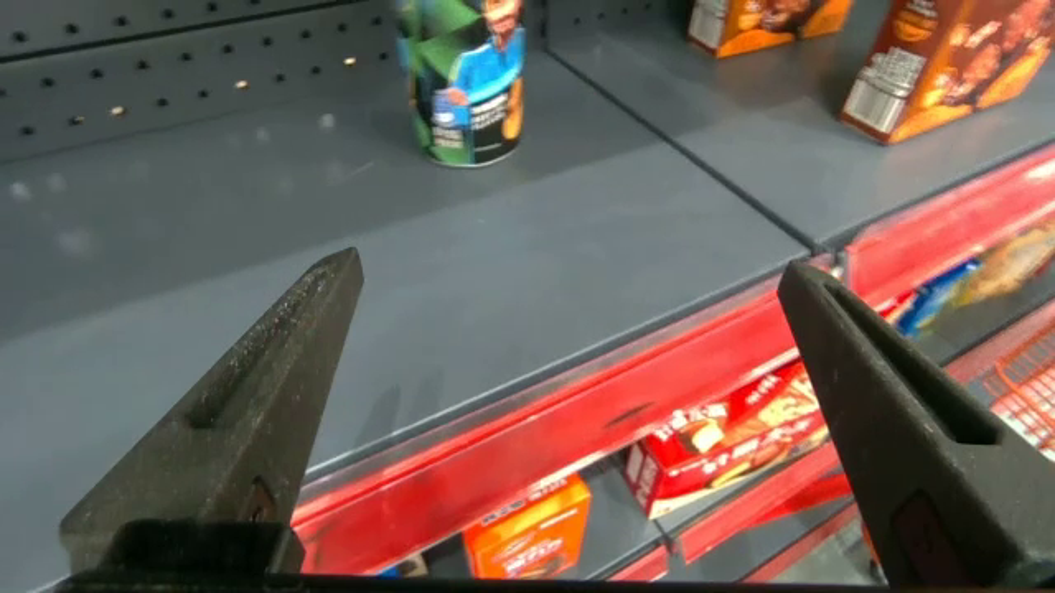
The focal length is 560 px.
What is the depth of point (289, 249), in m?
0.278
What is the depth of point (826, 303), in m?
0.107
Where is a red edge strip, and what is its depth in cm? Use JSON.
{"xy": [829, 527], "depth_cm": 97.3}
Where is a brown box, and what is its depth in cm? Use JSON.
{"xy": [737, 25], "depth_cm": 41.2}
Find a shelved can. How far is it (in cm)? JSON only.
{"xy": [464, 38], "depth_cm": 27.0}
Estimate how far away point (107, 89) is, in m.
0.333
